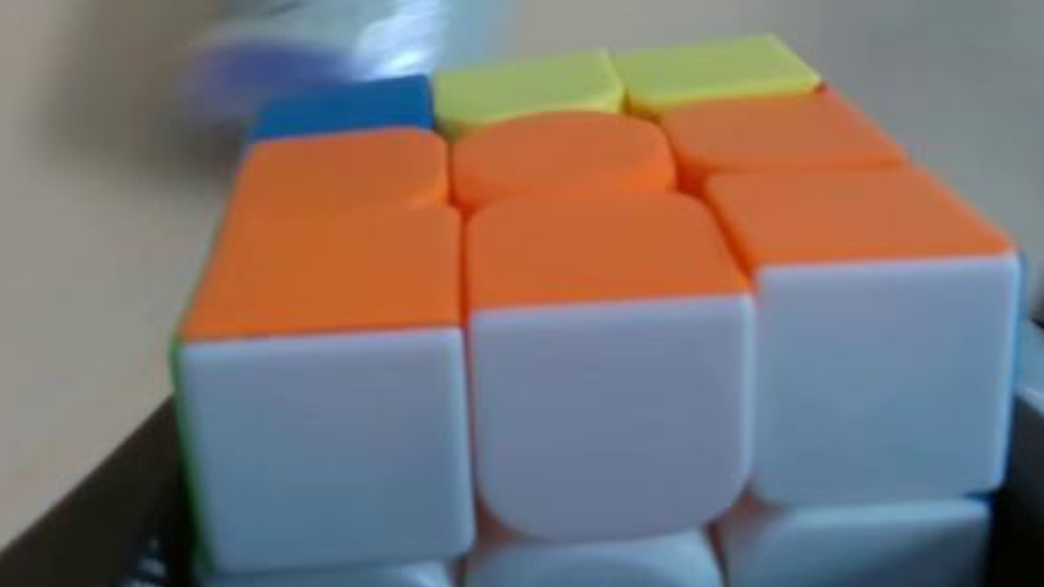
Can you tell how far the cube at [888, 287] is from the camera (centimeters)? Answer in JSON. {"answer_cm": 7.8}
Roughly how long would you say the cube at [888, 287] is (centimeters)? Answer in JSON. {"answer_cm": 2.3}
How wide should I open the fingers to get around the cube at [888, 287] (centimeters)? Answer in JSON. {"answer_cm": 1.6}
